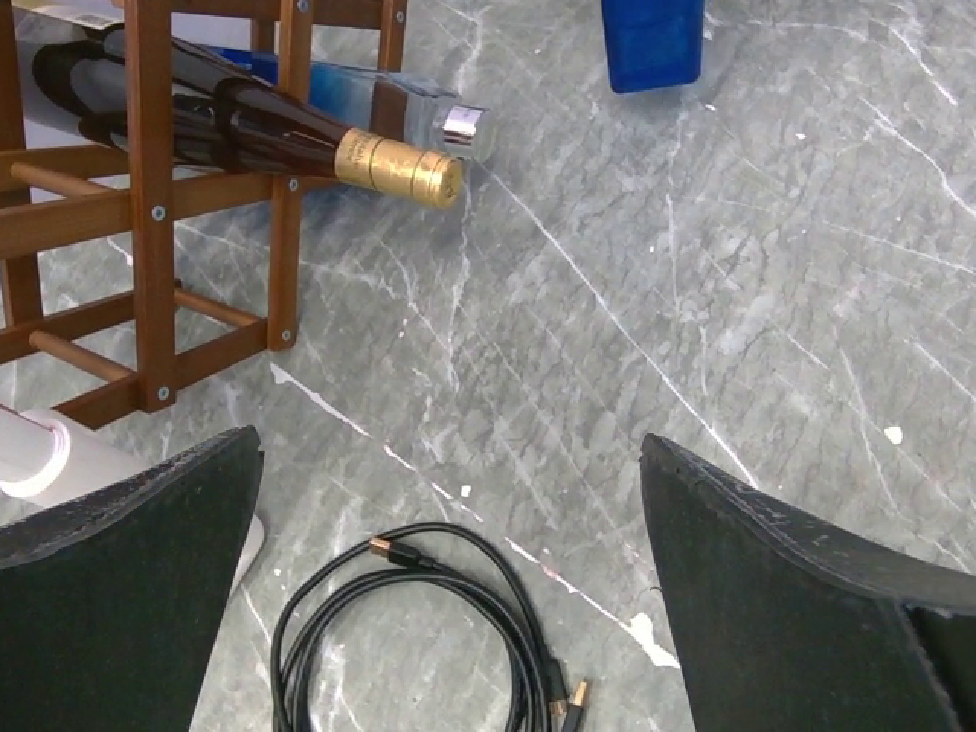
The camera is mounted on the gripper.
Q: Ignore everything else; how wide is the silver cap?
A: 32 millimetres
Q: What's the depth of the blue bottle located at 659,37 in this frame?
A: 411 millimetres
Q: Report the point-to-point distance between the silver cap located at 465,128 and the blue bottle located at 659,37.
A: 135 millimetres
